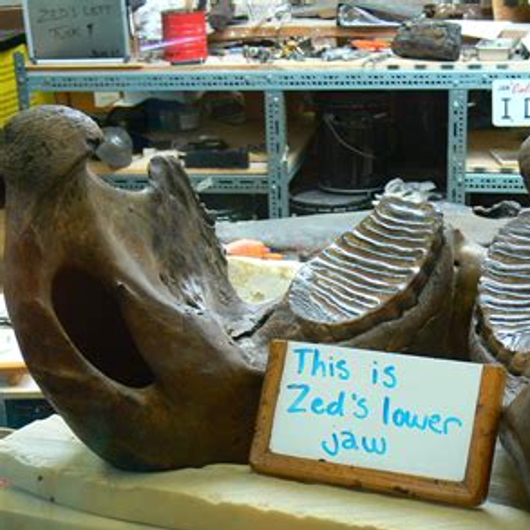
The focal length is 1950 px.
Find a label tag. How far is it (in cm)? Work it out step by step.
Pixel: (378, 420)
Edges: (259, 407), (496, 435)
Size in the image = sqrt((496 - 259)^2 + (435 - 407)^2) = 239 px
Physical size ≈ 26.7 cm
Depth = focal length * physical size / size in the image = 1950 * 26.7 / 239 = 217.8 cm
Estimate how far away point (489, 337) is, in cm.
230.6
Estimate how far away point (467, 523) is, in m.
2.143
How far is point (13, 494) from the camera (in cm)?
229.5
